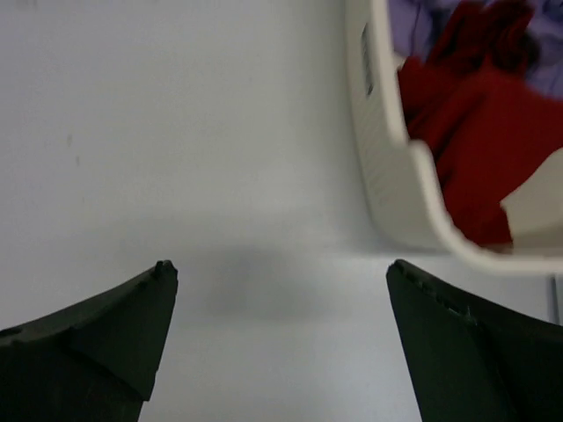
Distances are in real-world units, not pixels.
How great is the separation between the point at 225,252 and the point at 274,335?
0.10 metres

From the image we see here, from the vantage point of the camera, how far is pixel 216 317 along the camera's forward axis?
0.38 metres

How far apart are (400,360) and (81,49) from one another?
1.675ft

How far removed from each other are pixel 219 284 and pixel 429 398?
300mm

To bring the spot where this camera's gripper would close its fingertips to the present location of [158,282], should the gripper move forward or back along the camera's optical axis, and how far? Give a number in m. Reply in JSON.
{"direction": "back", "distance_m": 0.023}

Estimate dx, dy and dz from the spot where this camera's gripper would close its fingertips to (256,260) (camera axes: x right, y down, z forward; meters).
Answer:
(-0.030, 0.029, 0.235)

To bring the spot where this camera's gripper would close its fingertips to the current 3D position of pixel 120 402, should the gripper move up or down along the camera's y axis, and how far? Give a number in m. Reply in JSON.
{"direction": "down", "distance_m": 0.030}

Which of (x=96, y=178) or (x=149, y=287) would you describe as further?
(x=96, y=178)

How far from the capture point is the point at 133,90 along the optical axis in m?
0.40

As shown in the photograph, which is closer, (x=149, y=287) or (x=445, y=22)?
(x=149, y=287)

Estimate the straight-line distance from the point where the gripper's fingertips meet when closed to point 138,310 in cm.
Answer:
6.0

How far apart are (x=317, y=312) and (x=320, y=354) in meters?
0.05

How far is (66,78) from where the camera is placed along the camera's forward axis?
15.78 inches

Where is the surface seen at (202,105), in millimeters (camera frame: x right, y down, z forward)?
(-95, -124, 397)

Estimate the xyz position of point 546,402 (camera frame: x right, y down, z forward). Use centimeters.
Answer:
(4.7, 3.4, 6.1)

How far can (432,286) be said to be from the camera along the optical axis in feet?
0.35

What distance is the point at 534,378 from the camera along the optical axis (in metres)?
0.06

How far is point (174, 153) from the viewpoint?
1.289ft

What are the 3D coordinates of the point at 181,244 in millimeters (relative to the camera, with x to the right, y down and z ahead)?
(-116, 35, 385)

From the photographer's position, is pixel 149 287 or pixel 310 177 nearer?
pixel 149 287

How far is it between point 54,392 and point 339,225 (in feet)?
1.10

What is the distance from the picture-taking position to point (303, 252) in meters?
0.38

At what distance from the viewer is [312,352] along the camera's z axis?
1.233ft

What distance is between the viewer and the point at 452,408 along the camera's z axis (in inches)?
3.64

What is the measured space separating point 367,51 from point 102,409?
0.999ft
